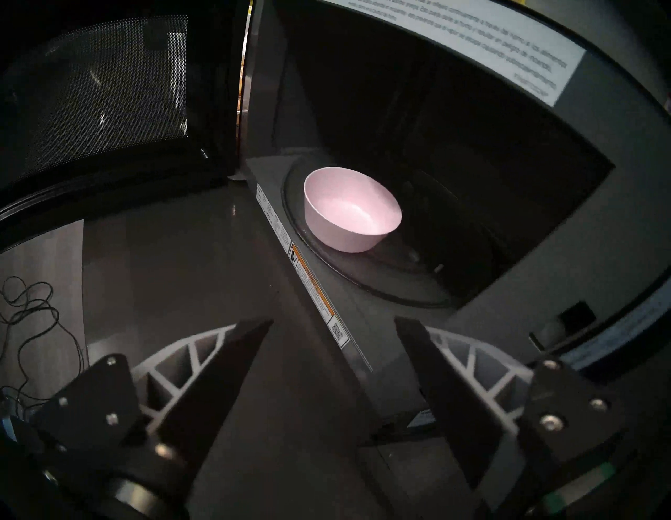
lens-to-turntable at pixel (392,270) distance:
30.7 centimeters
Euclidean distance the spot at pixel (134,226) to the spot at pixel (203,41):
24.0 centimeters
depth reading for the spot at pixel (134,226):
30.5 centimeters
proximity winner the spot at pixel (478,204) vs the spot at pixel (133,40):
the spot at pixel (133,40)
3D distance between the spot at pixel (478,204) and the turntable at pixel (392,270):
26.1 centimeters
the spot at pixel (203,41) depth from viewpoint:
23.7 centimeters
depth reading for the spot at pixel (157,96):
25.7 centimeters
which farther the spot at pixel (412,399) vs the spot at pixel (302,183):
the spot at pixel (302,183)
